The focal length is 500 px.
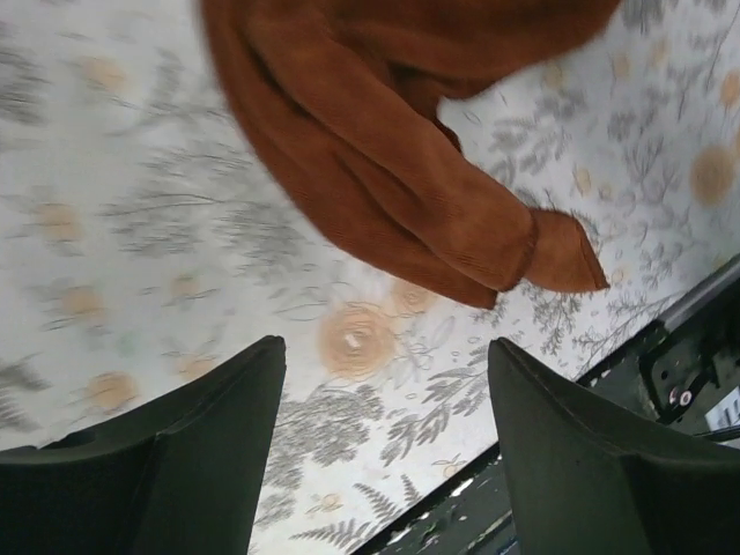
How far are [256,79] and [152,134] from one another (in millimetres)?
50

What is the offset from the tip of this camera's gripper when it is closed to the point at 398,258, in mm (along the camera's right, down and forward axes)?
(10, -31, 98)

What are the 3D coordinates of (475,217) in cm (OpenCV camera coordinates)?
(4.7, -2.6, 21.7)

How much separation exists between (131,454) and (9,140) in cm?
18.6

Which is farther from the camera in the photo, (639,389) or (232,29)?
(639,389)

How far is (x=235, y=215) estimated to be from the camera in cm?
22.9

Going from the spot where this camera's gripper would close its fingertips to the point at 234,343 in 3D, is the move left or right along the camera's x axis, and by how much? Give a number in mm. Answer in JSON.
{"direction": "left", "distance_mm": 69}

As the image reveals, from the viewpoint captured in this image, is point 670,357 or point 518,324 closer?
point 518,324

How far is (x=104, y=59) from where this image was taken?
20.2cm

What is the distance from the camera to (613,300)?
0.312m

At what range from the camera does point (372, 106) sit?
210 millimetres

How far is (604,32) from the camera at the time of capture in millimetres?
274

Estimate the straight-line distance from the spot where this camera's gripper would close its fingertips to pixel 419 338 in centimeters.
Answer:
12.5

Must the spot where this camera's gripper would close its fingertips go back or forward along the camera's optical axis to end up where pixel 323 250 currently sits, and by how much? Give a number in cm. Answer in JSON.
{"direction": "forward", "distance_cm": 9.7}

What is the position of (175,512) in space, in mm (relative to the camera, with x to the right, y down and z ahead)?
(-30, 36, 77)

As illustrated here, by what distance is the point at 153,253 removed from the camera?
221mm

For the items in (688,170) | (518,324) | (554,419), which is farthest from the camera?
(688,170)

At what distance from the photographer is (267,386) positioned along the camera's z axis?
0.132 meters

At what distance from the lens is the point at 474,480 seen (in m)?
0.300

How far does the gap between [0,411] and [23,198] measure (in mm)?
90

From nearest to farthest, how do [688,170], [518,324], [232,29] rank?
1. [232,29]
2. [518,324]
3. [688,170]

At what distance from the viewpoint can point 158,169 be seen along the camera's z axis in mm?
216

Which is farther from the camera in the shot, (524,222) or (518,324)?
(518,324)

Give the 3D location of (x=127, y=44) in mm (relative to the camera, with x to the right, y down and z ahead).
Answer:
(-97, -94, 204)

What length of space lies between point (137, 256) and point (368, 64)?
13.0 centimetres

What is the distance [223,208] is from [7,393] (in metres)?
0.118

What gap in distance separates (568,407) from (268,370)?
7.7 cm
